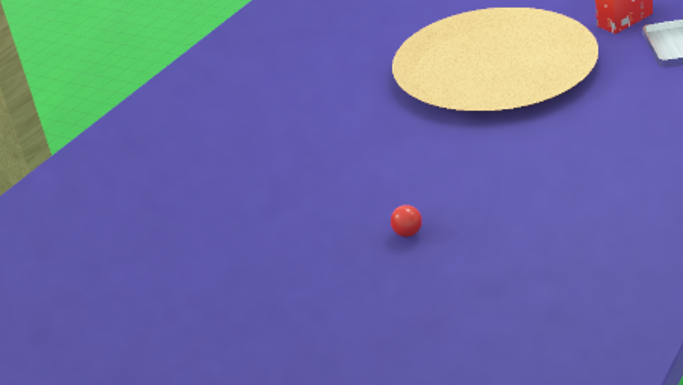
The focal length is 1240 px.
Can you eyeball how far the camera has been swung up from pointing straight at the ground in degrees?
55
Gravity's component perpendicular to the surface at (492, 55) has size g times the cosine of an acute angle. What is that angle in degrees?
0
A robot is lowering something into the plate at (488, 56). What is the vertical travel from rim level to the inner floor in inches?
0.5
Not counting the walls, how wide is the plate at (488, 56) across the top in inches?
8.6
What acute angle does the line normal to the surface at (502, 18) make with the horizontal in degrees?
64
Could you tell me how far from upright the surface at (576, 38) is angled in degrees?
63
